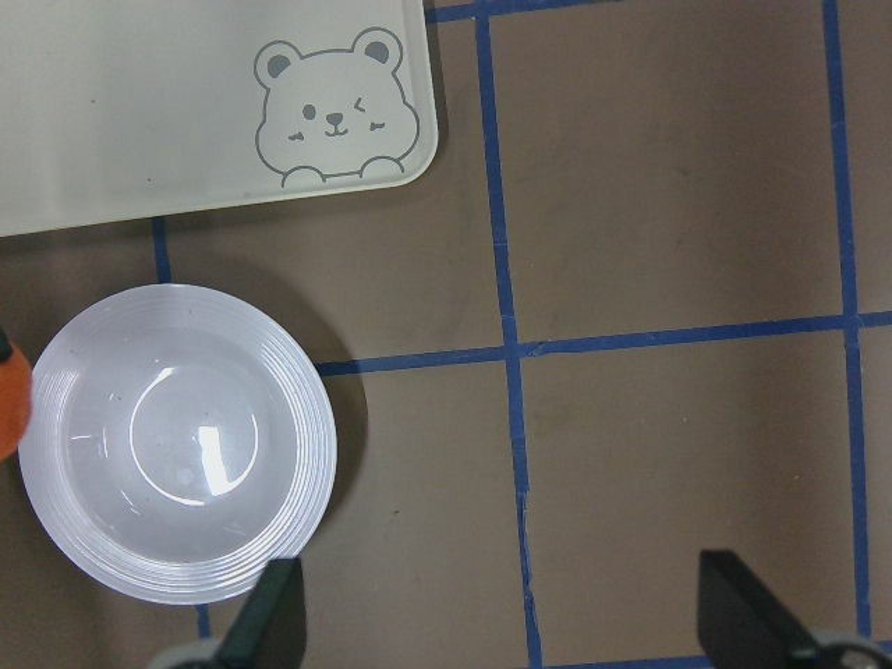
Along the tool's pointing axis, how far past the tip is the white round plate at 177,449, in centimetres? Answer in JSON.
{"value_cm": 31.3}
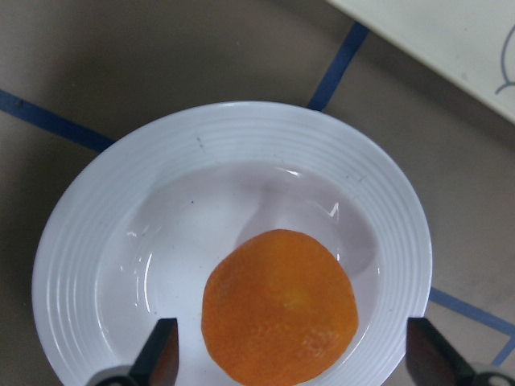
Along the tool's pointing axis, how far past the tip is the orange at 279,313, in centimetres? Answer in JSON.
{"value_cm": 0.5}
